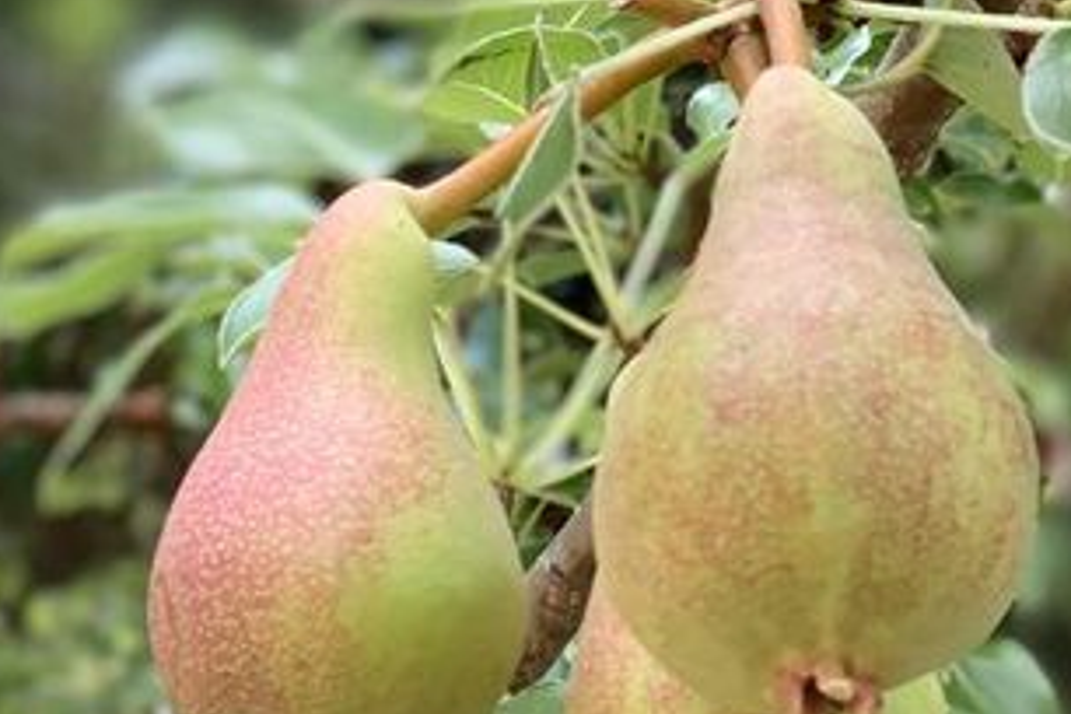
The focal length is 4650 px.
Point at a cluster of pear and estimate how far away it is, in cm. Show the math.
Location: (705, 537)
Edge pixels: (152, 614), (1034, 467)
Span in pixels = sqrt((1034 - 152)**2 + (614 - 467)**2) = 894 px
Real span ~ 10.8 cm
Distance = focal length * real span / span in pixels = 4650 * 10.8 / 894 = 56.2 cm
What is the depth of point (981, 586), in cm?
55.2
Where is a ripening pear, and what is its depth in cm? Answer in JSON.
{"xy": [341, 540], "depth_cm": 55.9}
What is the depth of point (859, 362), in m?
0.54
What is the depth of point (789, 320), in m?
0.55
